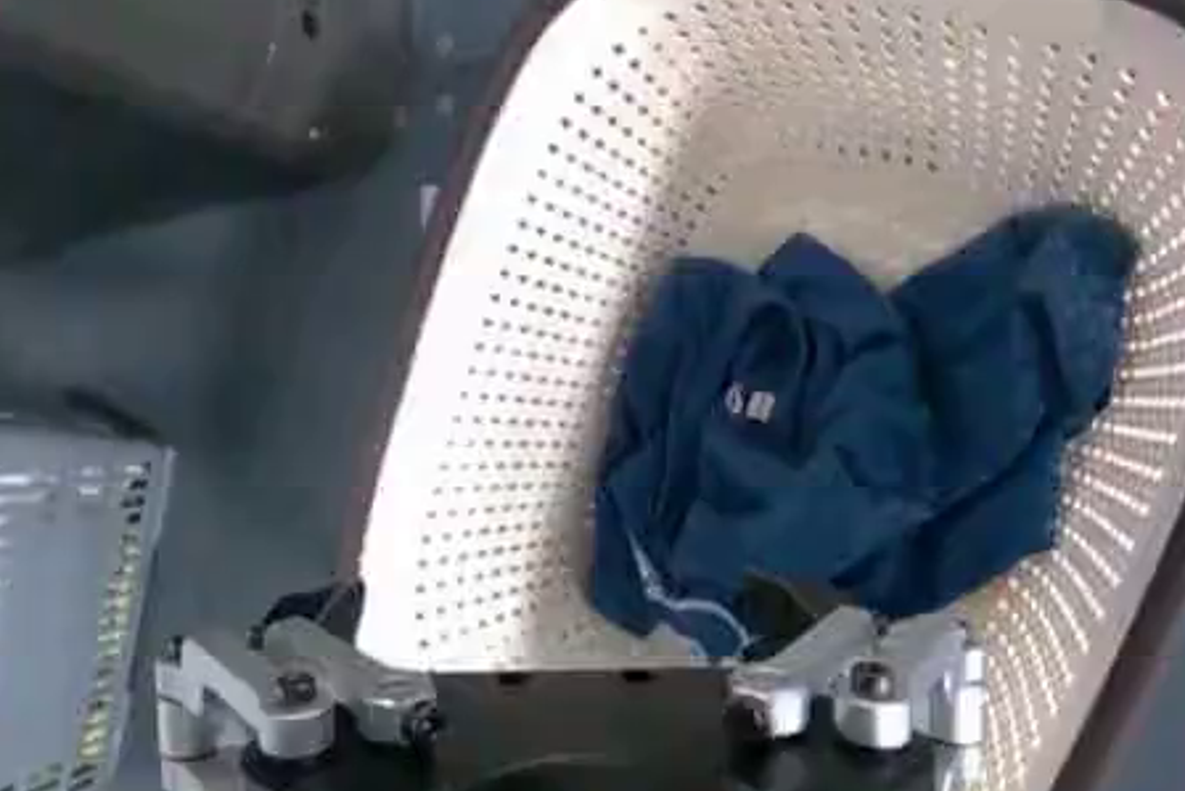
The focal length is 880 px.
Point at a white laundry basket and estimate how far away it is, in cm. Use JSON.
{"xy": [760, 88], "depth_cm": 41.0}
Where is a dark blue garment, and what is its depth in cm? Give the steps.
Pixel: (847, 419)
Opposite edges: (603, 462), (1097, 410)
Size in the image = sqrt((1097 - 603)^2 + (462 - 410)^2) = 497 px
Physical size: about 24.0 cm
Distance from the camera = focal length * physical size / size in the image = 880 * 24.0 / 497 = 42.5 cm
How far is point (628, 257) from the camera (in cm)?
46.7
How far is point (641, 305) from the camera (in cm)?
48.6
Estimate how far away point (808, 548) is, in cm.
43.0
